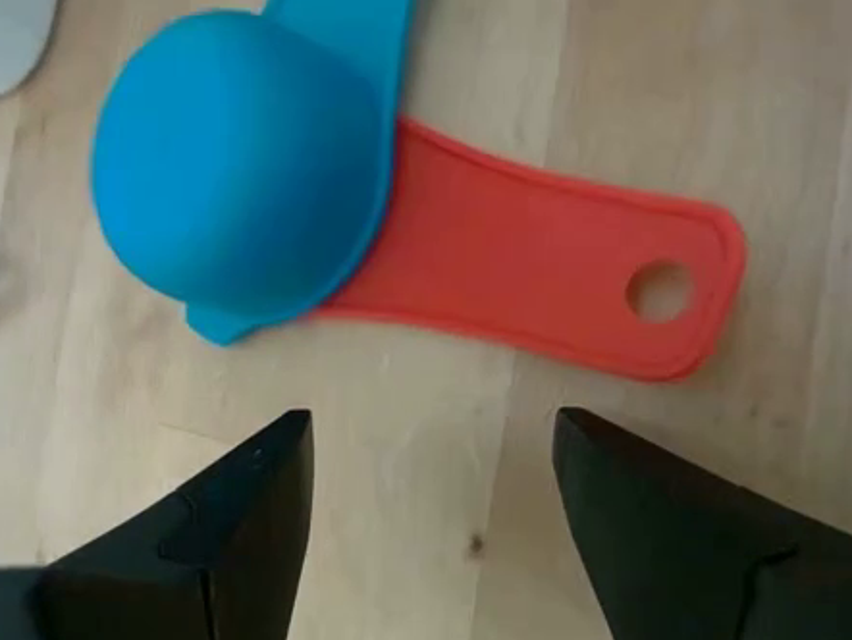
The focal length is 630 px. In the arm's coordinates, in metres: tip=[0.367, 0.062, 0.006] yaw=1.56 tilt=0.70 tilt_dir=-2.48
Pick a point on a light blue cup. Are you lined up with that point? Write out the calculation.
Light blue cup: at (241, 168)
Where the gripper would land if lowered straight down: (470, 447)
Offset right in the picture ≈ -0.031 m
Offset up in the picture ≈ 0.052 m
Picture right, in the arm's axes = (cos(yaw), sin(yaw)) = (cos(1.56), sin(1.56)) = (0.011, 1.000)
Picture up, in the arm's axes = (-sin(yaw), cos(yaw)) = (-1.000, 0.011)
Move = offset right × picture right + offset up × picture up = -0.031 × (0.011, 1.000) + 0.052 × (-1.000, 0.011) = (-0.052, -0.030) m
Target = tip + move = (0.367, 0.062) + (-0.052, -0.030) = (0.315, 0.032) m
Length of the move = √((-0.052)² + (-0.030)²) = 0.060 m
Lined up (within 0.02 m)? 0.060 ≥ 0.02, so no
